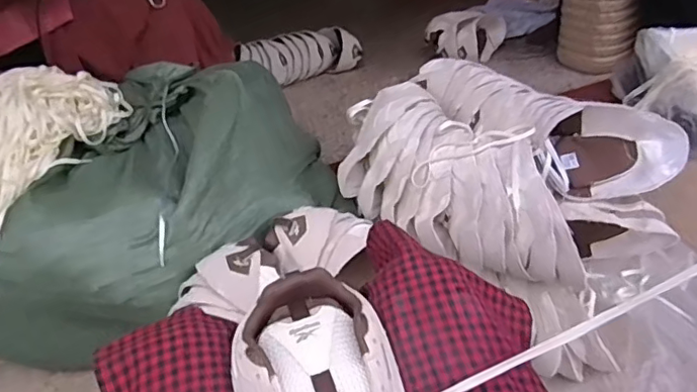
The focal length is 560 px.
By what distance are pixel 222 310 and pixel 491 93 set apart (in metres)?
0.58

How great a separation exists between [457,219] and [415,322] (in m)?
0.40

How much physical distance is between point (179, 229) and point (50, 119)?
0.975 ft

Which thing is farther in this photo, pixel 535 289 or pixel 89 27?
pixel 89 27

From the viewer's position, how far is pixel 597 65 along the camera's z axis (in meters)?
1.42

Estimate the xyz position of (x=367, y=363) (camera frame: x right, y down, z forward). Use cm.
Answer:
(1.4, 12.3, 42.6)

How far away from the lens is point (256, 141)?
0.95m

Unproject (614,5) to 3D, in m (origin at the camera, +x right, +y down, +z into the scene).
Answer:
(0.656, -0.471, 1.356)

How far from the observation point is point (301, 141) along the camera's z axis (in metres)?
1.04

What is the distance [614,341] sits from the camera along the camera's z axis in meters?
0.89

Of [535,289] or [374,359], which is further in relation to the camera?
[535,289]

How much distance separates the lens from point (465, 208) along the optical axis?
837mm

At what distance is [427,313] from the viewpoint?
0.46 m

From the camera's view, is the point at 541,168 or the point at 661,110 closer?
the point at 541,168

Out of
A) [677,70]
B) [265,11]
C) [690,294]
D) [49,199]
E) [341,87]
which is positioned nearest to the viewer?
[49,199]

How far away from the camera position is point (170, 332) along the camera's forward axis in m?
0.47

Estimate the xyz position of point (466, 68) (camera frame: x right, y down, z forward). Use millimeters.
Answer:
(215, -233, 1007)

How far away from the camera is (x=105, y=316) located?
82.3 centimetres

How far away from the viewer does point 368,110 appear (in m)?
0.95

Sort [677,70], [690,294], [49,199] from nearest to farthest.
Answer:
[49,199], [690,294], [677,70]

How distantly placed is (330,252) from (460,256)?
20.2cm

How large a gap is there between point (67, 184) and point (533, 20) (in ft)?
4.68

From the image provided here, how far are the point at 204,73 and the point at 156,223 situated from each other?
316mm
